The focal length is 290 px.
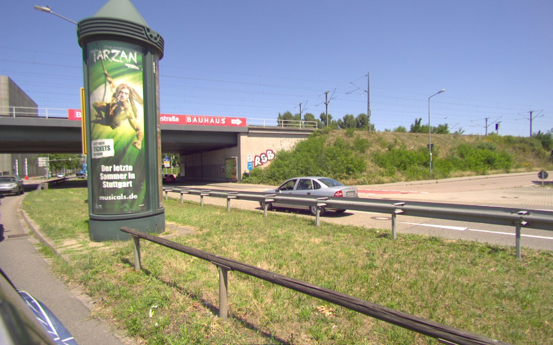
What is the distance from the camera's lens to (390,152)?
123 feet

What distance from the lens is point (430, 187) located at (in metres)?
23.6

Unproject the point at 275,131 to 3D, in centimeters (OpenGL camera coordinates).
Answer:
(39, 492, -3639)

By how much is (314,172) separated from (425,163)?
609 inches

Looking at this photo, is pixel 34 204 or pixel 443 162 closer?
pixel 34 204

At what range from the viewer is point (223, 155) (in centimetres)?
3968

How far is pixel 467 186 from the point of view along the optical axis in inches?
922

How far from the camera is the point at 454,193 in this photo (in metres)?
19.3

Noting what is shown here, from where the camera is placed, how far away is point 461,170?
35.8 metres

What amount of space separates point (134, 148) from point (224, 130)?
28.4 m

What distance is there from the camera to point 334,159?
31414mm

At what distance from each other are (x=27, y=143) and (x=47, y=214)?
2663 centimetres

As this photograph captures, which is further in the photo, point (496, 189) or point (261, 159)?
point (261, 159)

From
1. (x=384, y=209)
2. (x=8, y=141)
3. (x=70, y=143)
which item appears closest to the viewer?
(x=384, y=209)

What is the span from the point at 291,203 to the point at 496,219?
4840 millimetres

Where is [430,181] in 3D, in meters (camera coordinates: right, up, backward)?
(15.68, -0.94, -28.43)

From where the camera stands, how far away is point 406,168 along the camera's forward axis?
3193cm

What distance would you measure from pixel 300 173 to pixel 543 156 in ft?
149

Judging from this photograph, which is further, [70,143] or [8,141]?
[70,143]

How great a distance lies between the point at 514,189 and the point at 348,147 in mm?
16736

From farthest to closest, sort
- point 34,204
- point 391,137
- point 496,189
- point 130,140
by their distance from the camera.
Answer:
1. point 391,137
2. point 496,189
3. point 34,204
4. point 130,140

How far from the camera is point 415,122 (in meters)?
60.0

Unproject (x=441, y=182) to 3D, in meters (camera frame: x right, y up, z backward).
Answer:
(15.97, -0.99, -27.08)
